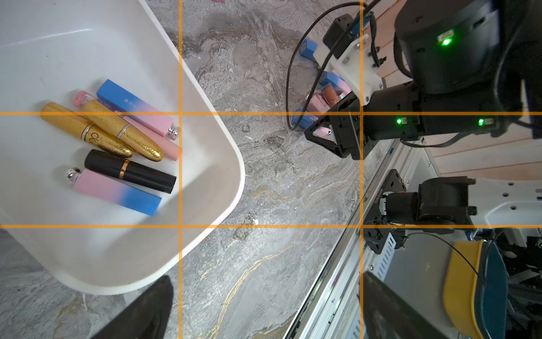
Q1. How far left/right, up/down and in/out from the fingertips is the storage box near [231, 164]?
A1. Estimate: 3.8 cm left, 0.1 cm up and 13.2 cm forward.

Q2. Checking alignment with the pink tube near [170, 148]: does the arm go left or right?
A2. Left, that's it.

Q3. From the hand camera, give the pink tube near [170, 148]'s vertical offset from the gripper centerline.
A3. It's 1.5 cm up.

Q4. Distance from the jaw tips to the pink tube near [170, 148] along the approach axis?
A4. 14.1 cm forward.

